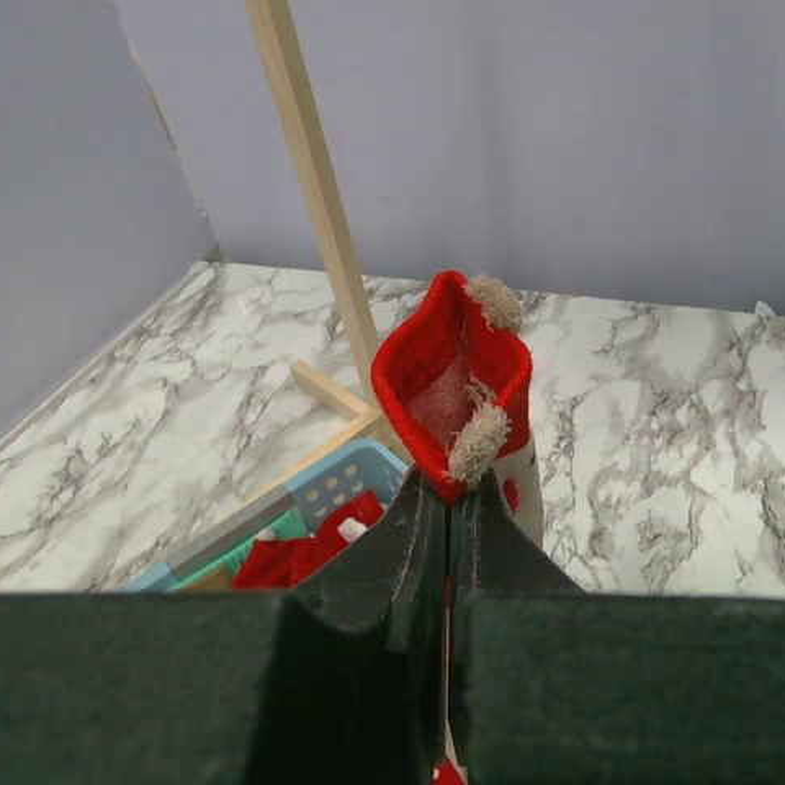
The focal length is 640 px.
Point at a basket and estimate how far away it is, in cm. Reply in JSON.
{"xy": [362, 465], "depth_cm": 43.1}
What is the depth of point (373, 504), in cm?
43.7
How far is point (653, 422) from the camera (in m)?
0.529
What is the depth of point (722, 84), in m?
0.533
